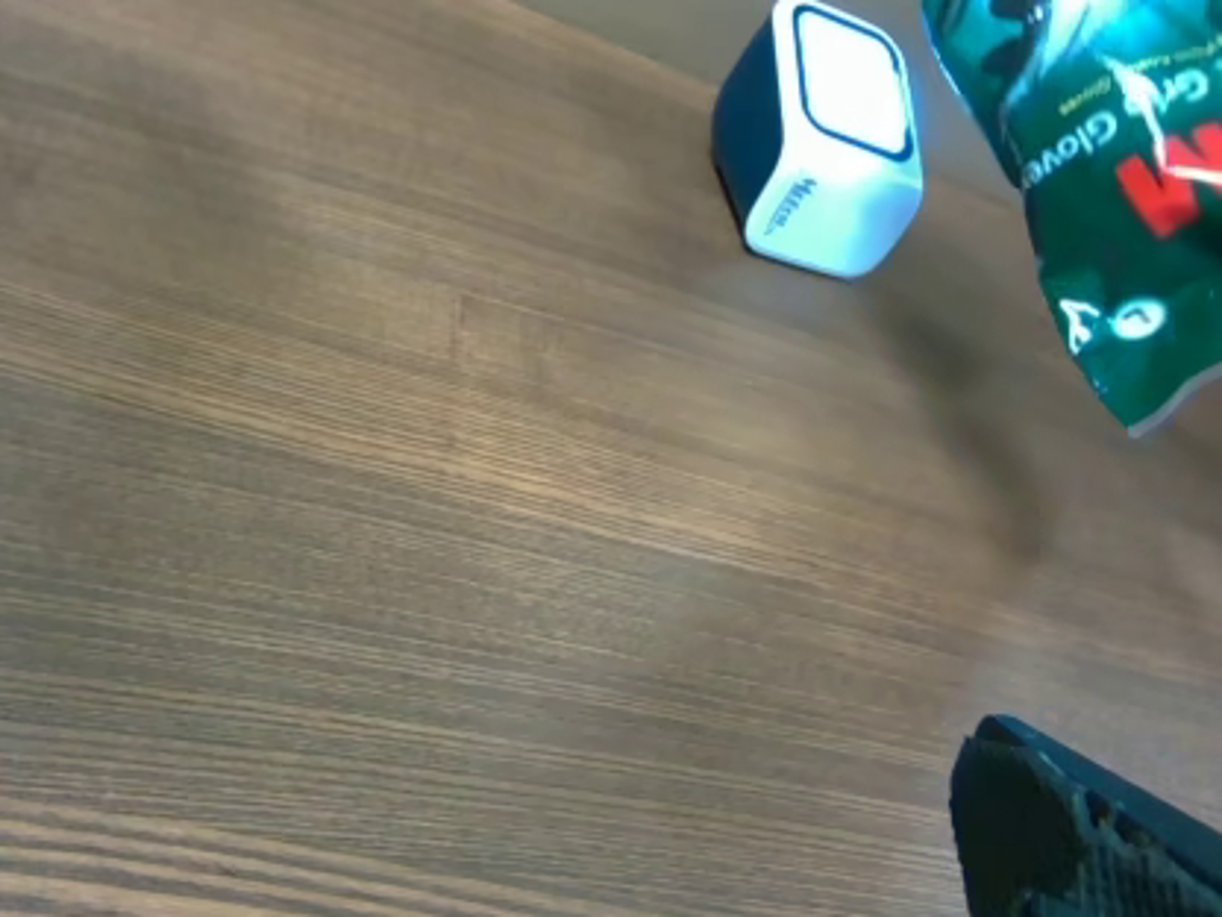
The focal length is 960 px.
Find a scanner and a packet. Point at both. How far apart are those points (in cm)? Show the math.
Scanner: at (821, 133), depth ≈ 46.5 cm
Packet: at (1161, 157), depth ≈ 32.3 cm
Offset across the image ≈ 8.4 cm
Depth offset = 46.5 − 32.3 = 14.2 cm
Total distance = √(offset across the image² + depth offset²) = √(8.4² + 14.2²) = 16.5 cm
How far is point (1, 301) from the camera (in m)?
0.299
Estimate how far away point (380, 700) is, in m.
0.266
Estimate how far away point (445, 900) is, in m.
0.239
